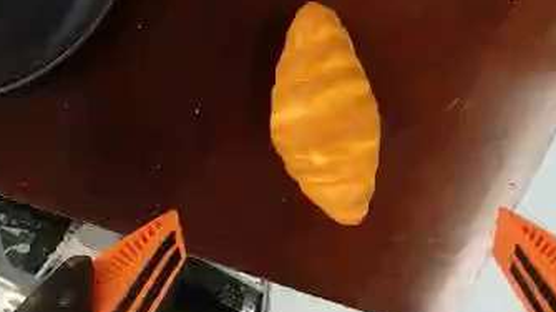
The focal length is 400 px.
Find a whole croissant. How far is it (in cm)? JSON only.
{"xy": [326, 115], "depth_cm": 22.7}
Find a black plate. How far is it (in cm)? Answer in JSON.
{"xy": [40, 2], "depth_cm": 23.7}
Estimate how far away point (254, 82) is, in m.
0.26
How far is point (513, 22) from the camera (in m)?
0.27
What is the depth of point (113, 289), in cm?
12.8
